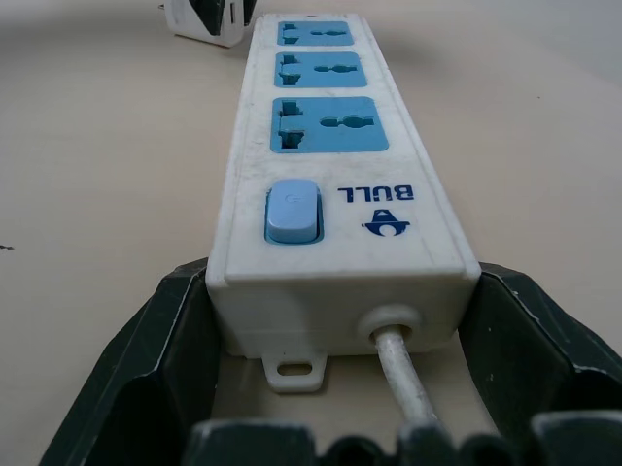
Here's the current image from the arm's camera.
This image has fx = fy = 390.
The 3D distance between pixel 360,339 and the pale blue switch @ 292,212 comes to 3.3 cm.
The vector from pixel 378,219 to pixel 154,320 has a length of 5.0 cm.
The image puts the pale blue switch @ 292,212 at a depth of 8.2 cm.
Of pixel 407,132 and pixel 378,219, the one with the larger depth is pixel 407,132.
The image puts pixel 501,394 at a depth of 7.5 cm.
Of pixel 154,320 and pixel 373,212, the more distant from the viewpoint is pixel 373,212.
